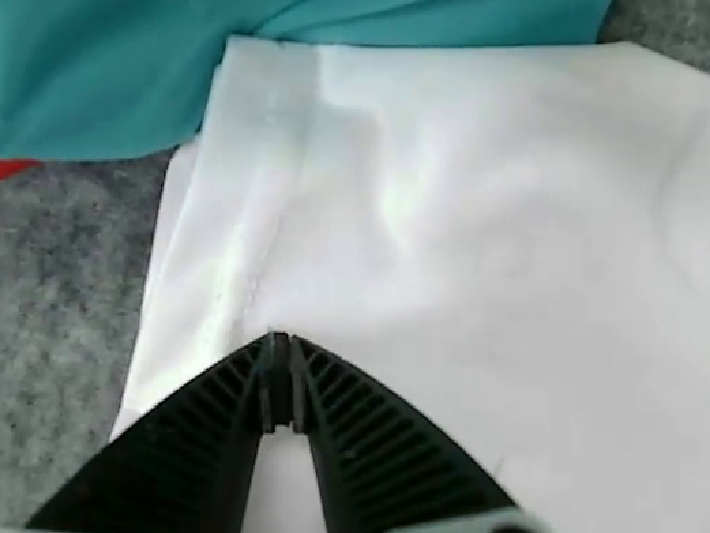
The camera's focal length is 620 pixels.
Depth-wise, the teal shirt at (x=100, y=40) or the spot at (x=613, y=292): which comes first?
the teal shirt at (x=100, y=40)
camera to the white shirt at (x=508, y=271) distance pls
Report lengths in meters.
0.132 m
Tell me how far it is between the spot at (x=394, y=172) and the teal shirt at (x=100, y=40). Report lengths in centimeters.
6.2 cm
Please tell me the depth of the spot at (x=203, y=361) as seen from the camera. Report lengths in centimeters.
12.6 cm
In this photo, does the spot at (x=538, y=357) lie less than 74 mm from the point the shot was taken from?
no
